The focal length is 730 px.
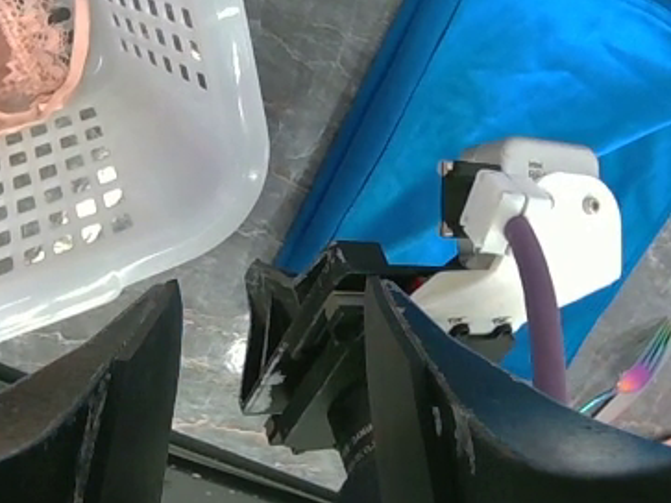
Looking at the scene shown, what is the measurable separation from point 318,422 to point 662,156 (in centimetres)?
29.1

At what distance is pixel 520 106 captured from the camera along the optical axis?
1.296ft

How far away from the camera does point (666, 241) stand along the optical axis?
499 mm

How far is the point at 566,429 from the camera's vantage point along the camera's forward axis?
3.27 inches

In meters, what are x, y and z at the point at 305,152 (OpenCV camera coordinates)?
(-0.015, -0.050, 0.362)

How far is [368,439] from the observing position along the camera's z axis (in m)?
0.247

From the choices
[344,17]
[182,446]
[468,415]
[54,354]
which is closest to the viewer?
[468,415]

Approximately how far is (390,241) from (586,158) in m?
0.178

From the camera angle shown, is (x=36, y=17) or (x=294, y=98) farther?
(x=294, y=98)

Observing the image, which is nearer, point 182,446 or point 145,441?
point 145,441

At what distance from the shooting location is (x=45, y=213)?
0.251 meters

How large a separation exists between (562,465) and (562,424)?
19mm

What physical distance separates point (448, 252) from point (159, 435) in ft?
1.036

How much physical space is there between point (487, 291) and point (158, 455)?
0.146 m

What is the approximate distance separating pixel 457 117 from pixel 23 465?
0.347m

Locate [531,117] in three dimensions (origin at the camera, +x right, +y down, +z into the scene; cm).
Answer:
(10.6, -7.4, 40.1)

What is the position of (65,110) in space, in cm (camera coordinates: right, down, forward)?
(-11.2, -5.8, 28.9)

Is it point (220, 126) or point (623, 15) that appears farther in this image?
point (623, 15)

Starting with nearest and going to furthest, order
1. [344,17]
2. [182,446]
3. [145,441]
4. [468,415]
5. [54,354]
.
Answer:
[468,415], [145,441], [344,17], [54,354], [182,446]

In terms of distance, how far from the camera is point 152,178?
25.2 centimetres

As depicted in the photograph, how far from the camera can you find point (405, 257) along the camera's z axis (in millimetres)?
414

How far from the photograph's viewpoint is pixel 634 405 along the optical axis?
0.579m

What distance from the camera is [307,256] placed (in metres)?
0.384
